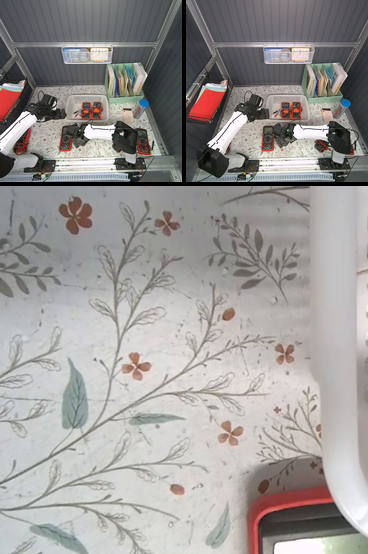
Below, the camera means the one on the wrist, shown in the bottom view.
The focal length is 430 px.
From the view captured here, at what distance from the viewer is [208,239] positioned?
25.5 centimetres

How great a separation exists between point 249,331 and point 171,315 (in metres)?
0.044

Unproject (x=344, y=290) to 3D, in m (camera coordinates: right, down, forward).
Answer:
(0.057, -0.027, 0.148)

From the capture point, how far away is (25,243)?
0.869 feet

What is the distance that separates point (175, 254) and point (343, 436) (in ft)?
0.490

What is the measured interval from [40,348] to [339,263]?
17.3cm

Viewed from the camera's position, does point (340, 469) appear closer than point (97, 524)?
Yes

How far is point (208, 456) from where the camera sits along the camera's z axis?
0.256 m

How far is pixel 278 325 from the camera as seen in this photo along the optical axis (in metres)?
0.252

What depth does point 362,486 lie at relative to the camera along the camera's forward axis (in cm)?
14.7

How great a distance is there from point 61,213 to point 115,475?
13.3 cm

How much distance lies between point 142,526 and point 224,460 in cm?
5.7

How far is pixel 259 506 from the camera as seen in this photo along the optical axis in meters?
0.232

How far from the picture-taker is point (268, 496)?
0.777 feet

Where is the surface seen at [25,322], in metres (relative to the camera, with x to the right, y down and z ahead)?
(-0.077, -0.022, 0.265)

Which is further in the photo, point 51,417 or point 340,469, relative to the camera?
point 51,417

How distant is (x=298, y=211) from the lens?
250 mm

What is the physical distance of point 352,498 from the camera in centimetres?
14.7

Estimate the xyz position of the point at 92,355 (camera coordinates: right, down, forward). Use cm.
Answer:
(-4.5, -0.6, 26.2)

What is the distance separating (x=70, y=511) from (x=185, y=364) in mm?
98

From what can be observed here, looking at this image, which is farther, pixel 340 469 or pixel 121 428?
pixel 121 428
